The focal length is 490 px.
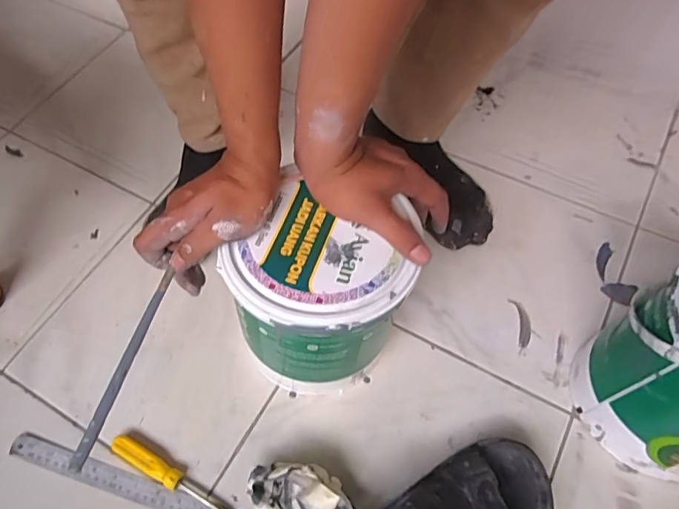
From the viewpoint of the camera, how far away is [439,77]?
0.58 metres

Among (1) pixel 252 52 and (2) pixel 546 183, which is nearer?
(1) pixel 252 52

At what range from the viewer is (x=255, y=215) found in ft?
1.36

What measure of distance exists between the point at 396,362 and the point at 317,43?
0.36m

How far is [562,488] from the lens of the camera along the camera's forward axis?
52.2 centimetres

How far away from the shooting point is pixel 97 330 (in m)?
0.57

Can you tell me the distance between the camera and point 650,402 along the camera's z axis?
48.1 centimetres

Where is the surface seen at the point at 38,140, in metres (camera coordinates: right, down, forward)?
(-0.487, -0.183, 0.747)

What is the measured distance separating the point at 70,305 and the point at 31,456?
192 mm

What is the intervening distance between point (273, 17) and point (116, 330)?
41.5 centimetres

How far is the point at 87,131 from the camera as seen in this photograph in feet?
2.51

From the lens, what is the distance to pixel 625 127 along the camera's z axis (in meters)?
0.83

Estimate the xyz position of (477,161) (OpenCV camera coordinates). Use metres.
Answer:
(0.207, -0.140, 0.806)

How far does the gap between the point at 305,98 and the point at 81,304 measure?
0.40 meters

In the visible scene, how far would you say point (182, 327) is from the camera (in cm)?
58.5

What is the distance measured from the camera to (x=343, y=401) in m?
0.55

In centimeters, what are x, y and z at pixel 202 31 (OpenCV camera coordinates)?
(-9.8, -15.4, 34.6)

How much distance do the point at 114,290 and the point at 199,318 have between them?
0.408 feet

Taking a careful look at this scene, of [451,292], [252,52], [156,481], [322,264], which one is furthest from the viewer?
[451,292]

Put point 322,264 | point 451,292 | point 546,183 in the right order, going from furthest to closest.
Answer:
1. point 546,183
2. point 451,292
3. point 322,264

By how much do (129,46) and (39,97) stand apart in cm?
18.4

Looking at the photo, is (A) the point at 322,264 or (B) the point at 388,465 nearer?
(A) the point at 322,264

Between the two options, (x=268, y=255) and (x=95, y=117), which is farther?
(x=95, y=117)
